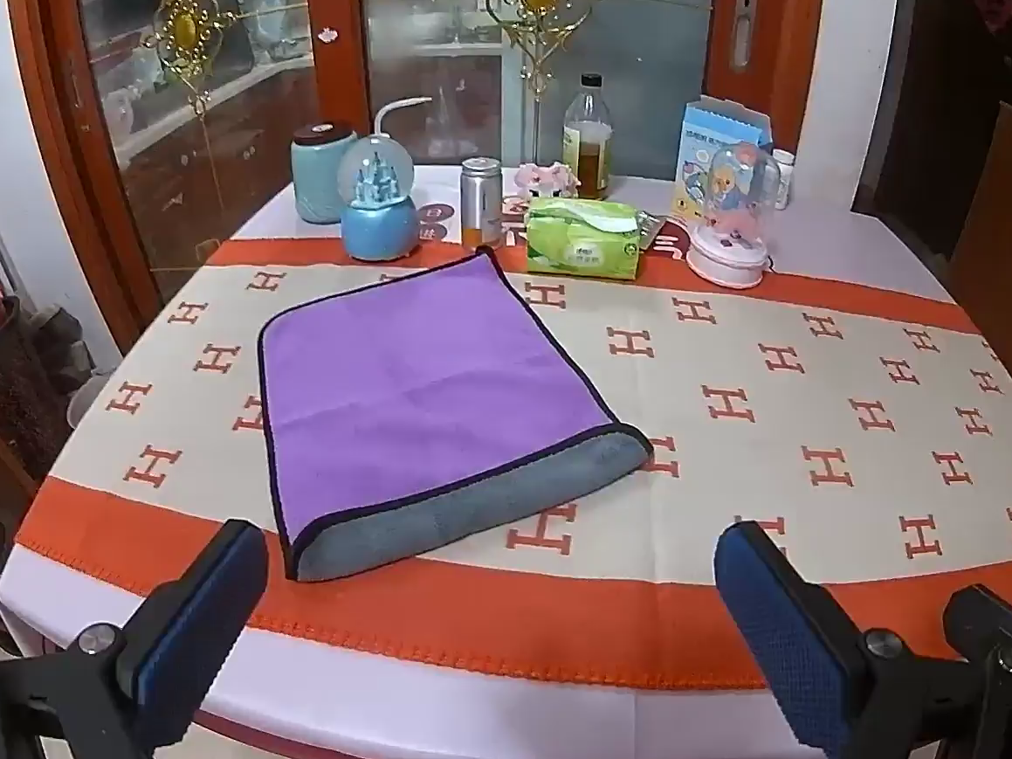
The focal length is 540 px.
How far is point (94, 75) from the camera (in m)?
0.860
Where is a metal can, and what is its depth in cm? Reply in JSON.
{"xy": [481, 177], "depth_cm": 62.3}
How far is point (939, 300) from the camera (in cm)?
62.7
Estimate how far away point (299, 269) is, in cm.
65.9
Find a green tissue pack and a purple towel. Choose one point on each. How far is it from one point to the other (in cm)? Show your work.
Green tissue pack: at (574, 237), depth ≈ 60.1 cm
Purple towel: at (428, 414), depth ≈ 46.3 cm
Offset across the image ≈ 24.5 cm
Depth offset = 60.1 - 46.3 = 13.8 cm
Total distance = √(offset across the image² + depth offset²) = √(24.5² + 13.8²) = 28.1 cm
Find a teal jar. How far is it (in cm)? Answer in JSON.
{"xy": [316, 150], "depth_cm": 67.8}
